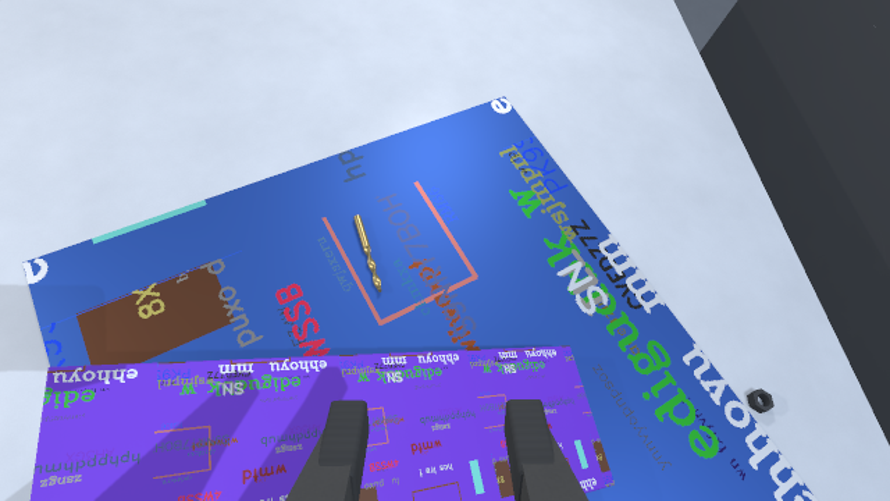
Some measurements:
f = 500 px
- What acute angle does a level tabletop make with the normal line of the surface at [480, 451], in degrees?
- 67 deg
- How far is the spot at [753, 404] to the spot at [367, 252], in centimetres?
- 27.0 cm
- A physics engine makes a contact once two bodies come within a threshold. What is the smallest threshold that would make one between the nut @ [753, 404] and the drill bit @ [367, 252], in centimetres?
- 25.1 cm
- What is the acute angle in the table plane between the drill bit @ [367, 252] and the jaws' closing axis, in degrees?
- 71 deg
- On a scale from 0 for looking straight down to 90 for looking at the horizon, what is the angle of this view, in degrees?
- 29 deg
